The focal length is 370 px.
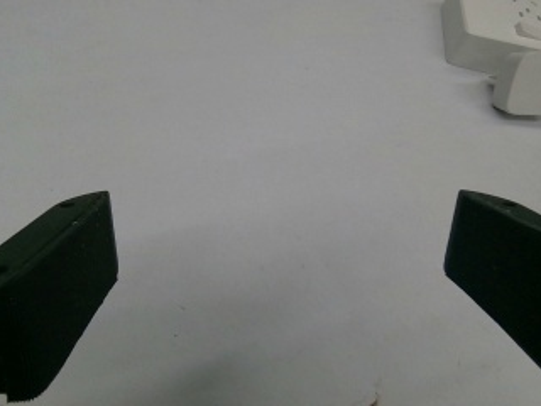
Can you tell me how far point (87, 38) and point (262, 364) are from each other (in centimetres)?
21.5

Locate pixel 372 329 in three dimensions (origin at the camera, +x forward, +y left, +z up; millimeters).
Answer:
(146, -40, -50)

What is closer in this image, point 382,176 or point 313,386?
point 313,386

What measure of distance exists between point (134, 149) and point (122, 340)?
0.091 meters

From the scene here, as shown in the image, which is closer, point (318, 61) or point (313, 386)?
point (313, 386)

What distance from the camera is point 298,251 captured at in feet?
0.526

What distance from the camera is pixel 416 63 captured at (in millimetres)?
258

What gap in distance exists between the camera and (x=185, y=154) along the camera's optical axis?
0.181m

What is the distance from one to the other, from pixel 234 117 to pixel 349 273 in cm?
10.3

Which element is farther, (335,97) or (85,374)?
(335,97)

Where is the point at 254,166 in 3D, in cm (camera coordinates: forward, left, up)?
(18.4, 0.8, 1.8)

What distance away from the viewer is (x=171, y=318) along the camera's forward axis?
5.36 inches

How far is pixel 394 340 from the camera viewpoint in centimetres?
14.5

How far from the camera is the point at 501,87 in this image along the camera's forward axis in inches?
9.10

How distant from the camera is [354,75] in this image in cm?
23.9

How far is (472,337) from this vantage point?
0.150 m

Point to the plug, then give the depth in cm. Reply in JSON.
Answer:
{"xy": [535, 80], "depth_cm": 22.2}

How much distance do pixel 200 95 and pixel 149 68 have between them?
38 millimetres
